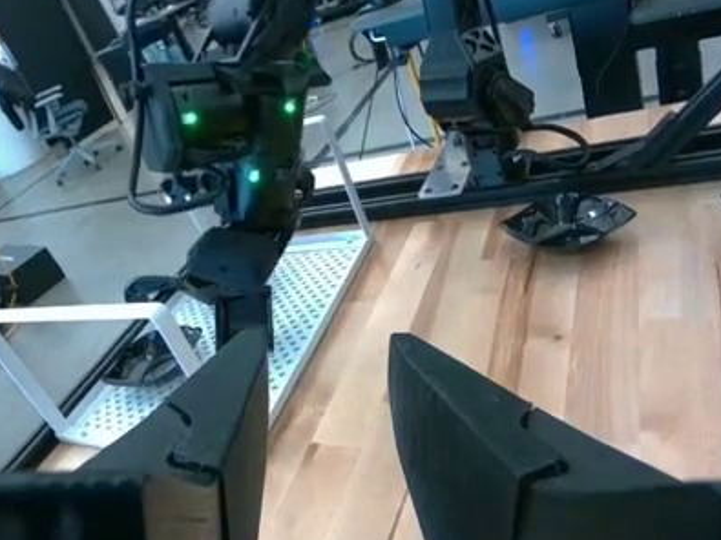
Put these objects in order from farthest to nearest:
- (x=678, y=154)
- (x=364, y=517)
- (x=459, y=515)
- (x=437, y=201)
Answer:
(x=437, y=201) > (x=678, y=154) > (x=364, y=517) > (x=459, y=515)

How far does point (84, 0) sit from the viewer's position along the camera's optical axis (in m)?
4.50

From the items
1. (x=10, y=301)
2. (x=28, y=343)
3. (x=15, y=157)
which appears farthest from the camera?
(x=15, y=157)

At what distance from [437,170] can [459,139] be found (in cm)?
5.6

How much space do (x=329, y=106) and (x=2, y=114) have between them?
2913 mm

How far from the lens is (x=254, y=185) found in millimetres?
451

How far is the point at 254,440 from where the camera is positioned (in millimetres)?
84

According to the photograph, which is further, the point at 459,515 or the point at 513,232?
the point at 513,232

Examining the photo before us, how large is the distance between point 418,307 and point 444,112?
0.661 feet

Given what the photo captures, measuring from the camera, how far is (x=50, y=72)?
4.53 metres

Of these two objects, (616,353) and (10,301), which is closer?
(616,353)

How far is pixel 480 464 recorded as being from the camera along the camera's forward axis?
7.2 centimetres

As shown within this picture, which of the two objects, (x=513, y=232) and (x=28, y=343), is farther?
(x=28, y=343)

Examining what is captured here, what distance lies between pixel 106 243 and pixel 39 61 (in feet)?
7.39

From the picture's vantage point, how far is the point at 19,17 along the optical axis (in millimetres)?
4329

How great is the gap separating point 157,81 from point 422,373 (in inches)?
14.15

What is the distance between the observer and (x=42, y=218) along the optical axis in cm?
410.2

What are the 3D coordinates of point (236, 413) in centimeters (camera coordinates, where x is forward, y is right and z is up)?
(7.2, -1.5, -1.8)

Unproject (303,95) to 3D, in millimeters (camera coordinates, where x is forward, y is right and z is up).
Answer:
(436, -43, 130)

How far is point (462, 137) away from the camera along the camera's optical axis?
25.58 inches

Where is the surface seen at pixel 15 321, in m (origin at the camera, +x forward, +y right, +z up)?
(0.435, -0.272, -0.042)

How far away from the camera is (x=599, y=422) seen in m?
0.40

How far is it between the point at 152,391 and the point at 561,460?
0.55m
